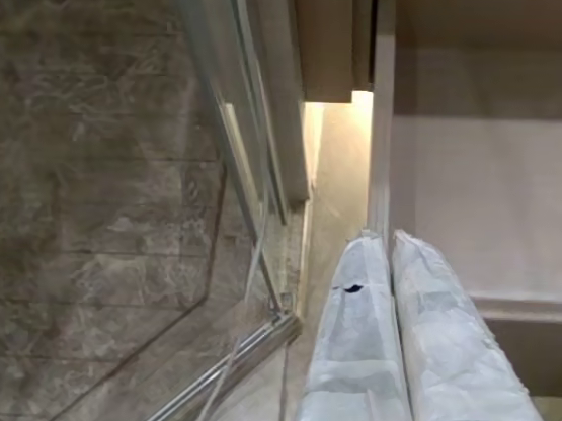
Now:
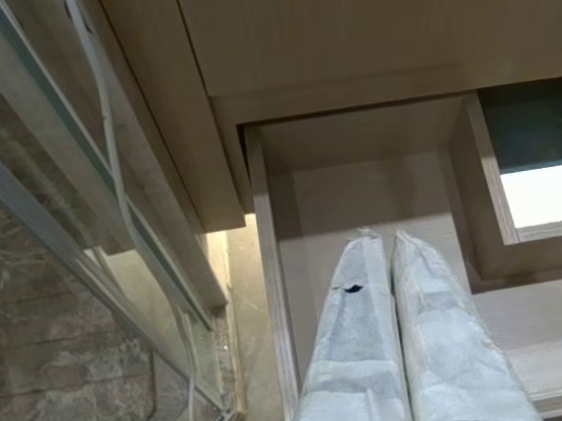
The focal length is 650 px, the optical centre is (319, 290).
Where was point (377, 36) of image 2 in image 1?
out of view
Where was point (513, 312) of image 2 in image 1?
out of view
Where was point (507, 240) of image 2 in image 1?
out of view
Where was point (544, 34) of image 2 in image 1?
out of view
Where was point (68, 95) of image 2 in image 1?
out of view
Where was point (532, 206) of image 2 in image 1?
out of view
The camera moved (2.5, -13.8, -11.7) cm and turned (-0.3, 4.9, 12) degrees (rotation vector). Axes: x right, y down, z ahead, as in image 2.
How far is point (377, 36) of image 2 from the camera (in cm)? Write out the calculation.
Same point in image 1: out of view, so can't triangulate
Depth ≈ 58.7 cm
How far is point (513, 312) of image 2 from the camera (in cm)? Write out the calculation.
Same point in image 1: out of view, so can't triangulate
Depth ≈ 79.0 cm
